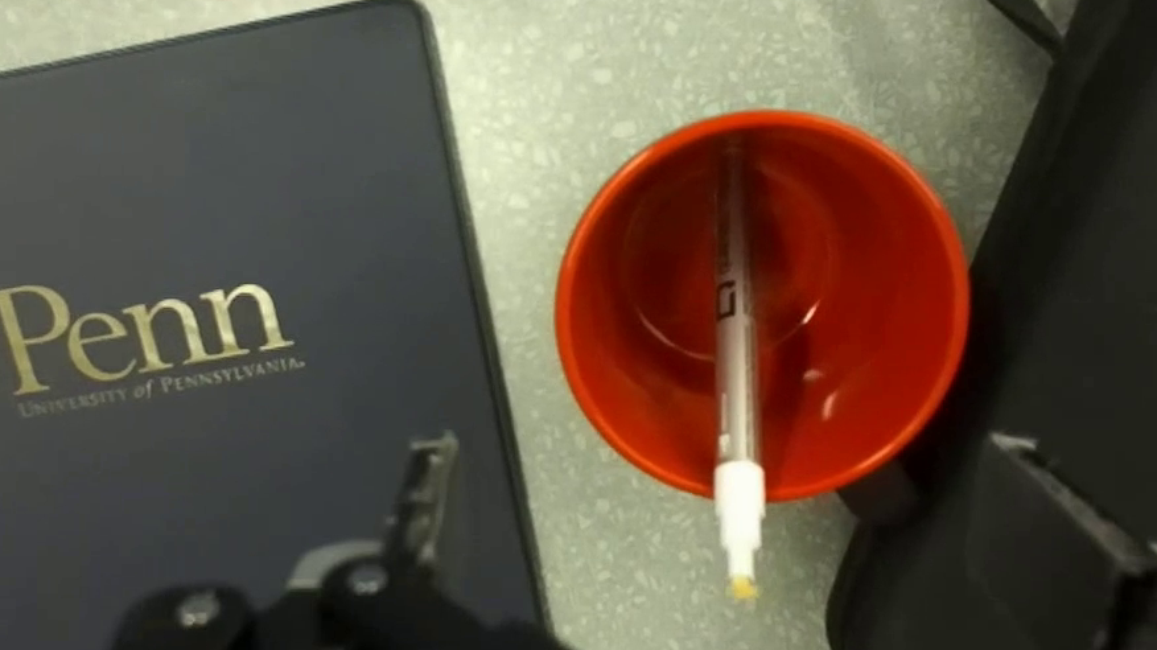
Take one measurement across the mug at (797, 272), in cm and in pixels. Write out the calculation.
Real size ≈ 8.8 cm
Edges: (616, 451), (908, 164)
Apparent size = √((908 − 616)² + (451 − 164)²) = 409 px
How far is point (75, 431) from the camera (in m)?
0.312
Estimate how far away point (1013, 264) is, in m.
0.241
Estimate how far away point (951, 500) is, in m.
0.247
